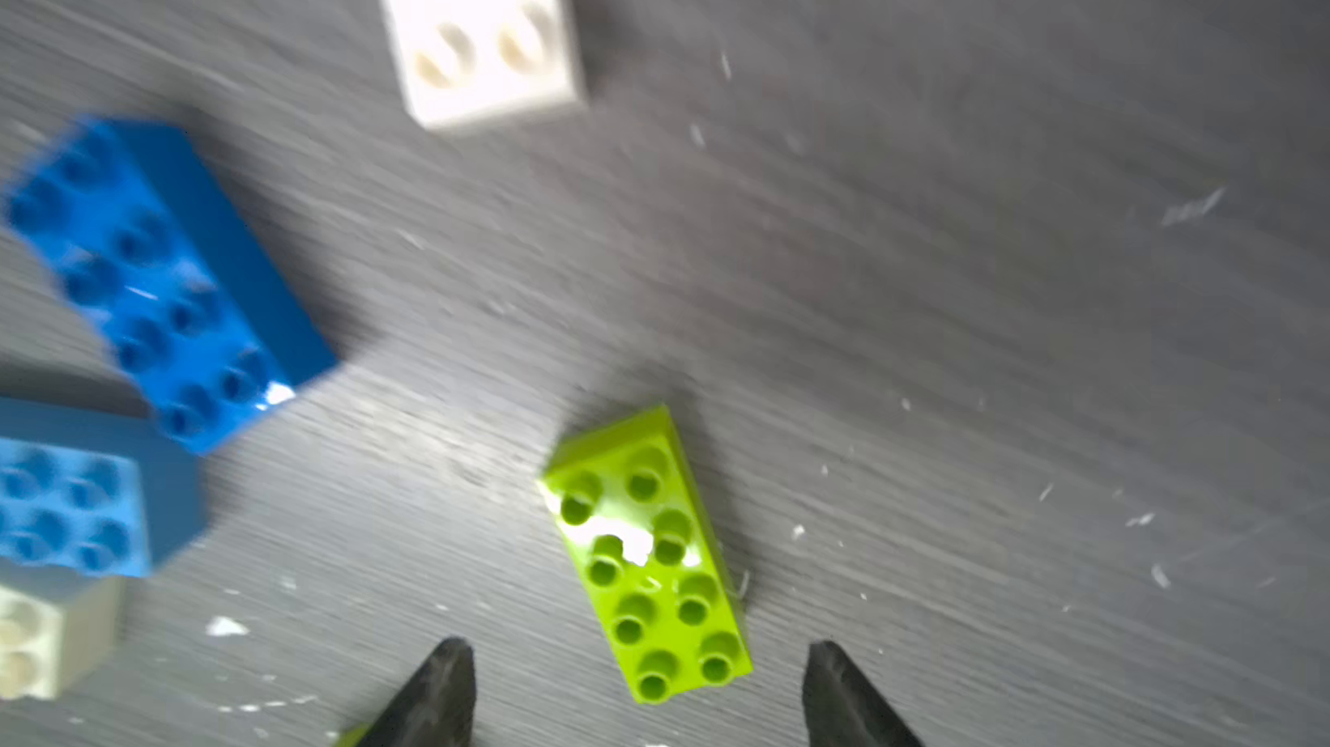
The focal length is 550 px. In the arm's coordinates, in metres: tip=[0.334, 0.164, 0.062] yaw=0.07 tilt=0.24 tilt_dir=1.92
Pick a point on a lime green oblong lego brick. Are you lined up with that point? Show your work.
Lime green oblong lego brick: pixel (622, 496)
Where the gripper would land: (698, 561)
Gap right in the image: about -0.018 m
Gap up in the image: about 0.014 m
Image right, in the arm's axes = (cos(yaw), sin(yaw)) = (cos(0.07), sin(0.07)) = (0.998, 0.070)
Image up, in the arm's axes = (-sin(yaw), cos(yaw)) = (-0.070, 0.998)
Move = gap right * image right + gap up * image up = -0.018 * (0.998, 0.070) + 0.014 * (-0.070, 0.998) = (-0.019, 0.013) m
Target = tip + move = (0.334, 0.164) + (-0.019, 0.013) = (0.315, 0.177) m
Length of the move = sqrt((-0.019)^2 + 0.013^2) = 0.023 m
Lined up (within 0.02 m)? 0.023 >= 0.02, so no
